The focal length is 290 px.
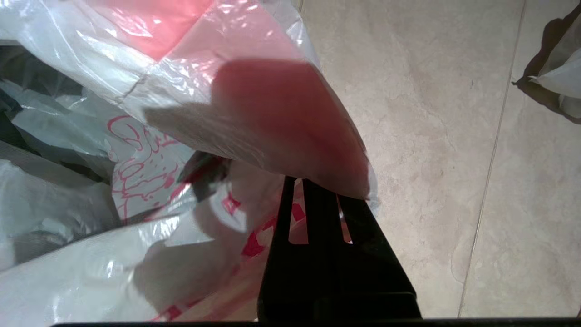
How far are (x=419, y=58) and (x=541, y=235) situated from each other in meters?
0.291

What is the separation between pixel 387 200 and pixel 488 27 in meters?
0.279

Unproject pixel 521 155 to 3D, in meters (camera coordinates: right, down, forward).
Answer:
(0.313, -0.013, 0.395)

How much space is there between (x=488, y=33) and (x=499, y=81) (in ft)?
0.222

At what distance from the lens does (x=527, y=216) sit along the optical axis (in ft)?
1.291

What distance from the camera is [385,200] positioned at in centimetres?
38.8

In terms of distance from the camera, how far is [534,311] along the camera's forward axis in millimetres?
390

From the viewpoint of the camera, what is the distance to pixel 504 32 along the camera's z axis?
40.1cm

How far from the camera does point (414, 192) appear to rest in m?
0.389

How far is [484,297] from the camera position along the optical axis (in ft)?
1.273

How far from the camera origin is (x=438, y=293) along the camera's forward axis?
0.386 m

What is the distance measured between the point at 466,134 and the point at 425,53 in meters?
0.123

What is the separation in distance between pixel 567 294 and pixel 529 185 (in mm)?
155

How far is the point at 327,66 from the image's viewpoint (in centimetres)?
39.1

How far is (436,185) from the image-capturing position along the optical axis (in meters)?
0.391

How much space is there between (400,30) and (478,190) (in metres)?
0.242

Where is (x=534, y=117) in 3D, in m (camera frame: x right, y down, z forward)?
(0.333, -0.065, 0.396)

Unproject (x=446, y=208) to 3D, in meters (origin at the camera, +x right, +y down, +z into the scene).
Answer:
(0.208, 0.058, 0.390)
